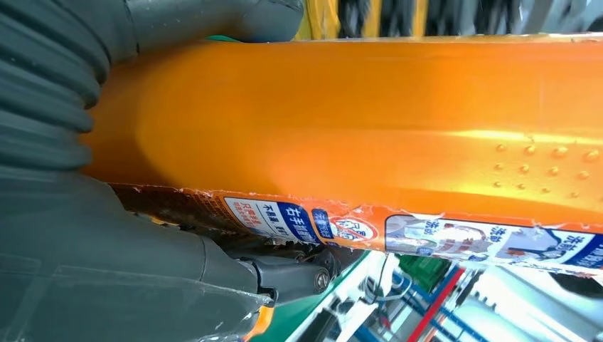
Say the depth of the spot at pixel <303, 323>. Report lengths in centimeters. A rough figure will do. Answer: 73 cm.
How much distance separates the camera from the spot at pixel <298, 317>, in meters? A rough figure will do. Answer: 0.69 m.
